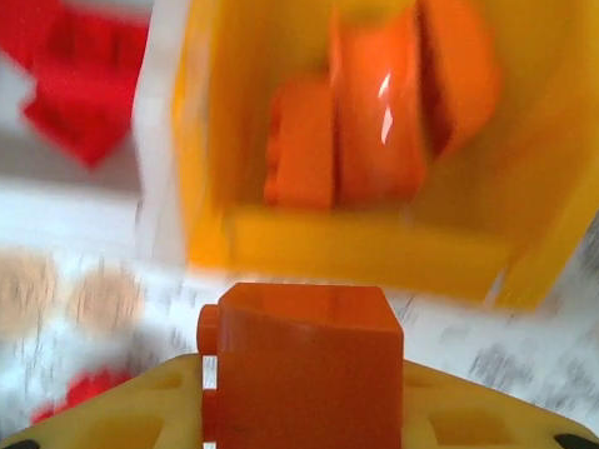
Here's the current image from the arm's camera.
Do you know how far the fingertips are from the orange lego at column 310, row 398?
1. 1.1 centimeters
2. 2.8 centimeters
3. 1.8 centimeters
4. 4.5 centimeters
2.
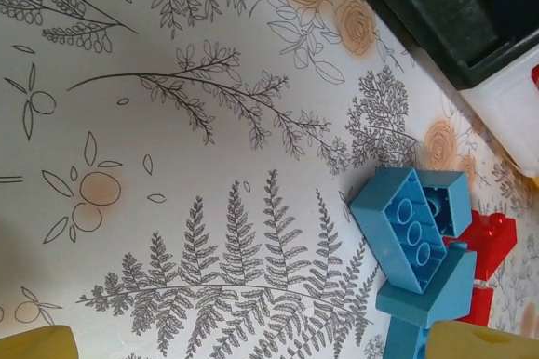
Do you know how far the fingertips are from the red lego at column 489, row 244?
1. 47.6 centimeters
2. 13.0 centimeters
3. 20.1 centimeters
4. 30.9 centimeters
3.
